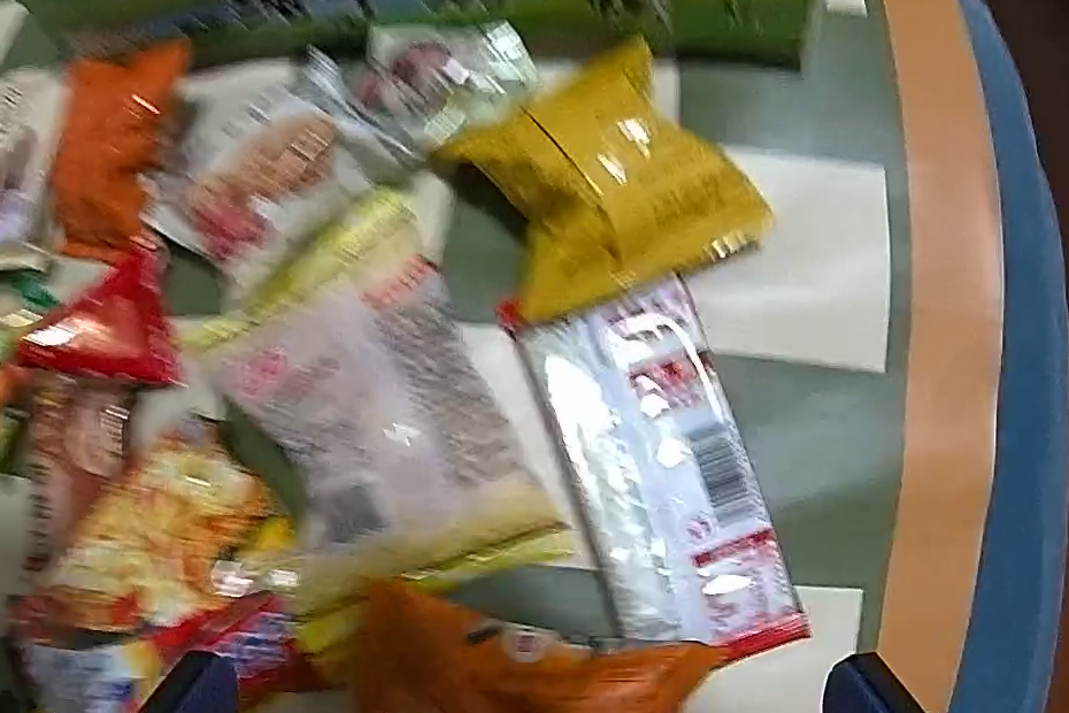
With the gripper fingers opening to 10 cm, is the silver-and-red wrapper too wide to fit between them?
no
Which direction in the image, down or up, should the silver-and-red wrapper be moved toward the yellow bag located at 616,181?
up
